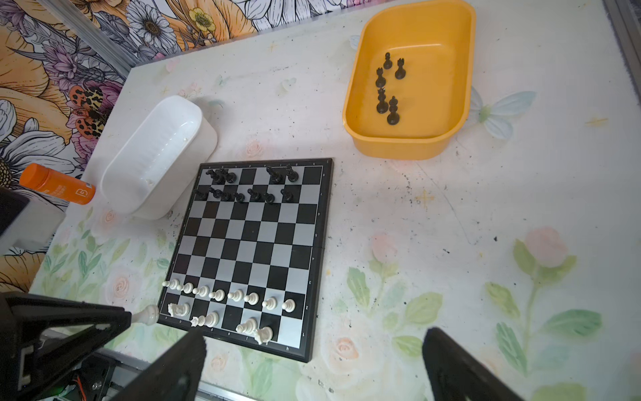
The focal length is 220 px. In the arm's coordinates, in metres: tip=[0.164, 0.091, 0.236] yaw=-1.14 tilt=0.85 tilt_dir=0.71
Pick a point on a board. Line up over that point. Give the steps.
Board: pixel (248, 245)
Spot straight below the gripper: (363, 309)
Offset right in the image: about -0.178 m
Offset up in the image: about 0.091 m
Image right, in the arm's axes = (cos(yaw), sin(yaw)) = (cos(-1.14), sin(-1.14)) = (0.418, -0.909)
Image up, in the arm's axes = (-sin(yaw), cos(yaw)) = (0.909, 0.418)
Move = offset right * image right + offset up * image up = -0.178 * (0.418, -0.909) + 0.091 * (0.909, 0.418) = (0.008, 0.200) m
Goal = tip + move = (0.164, 0.091) + (0.008, 0.200) = (0.172, 0.291) m
Distance to move = sqrt(0.008^2 + 0.200^2) = 0.200 m
Lined up to begin with (within 0.02 m)? 0.200 >= 0.02, so no
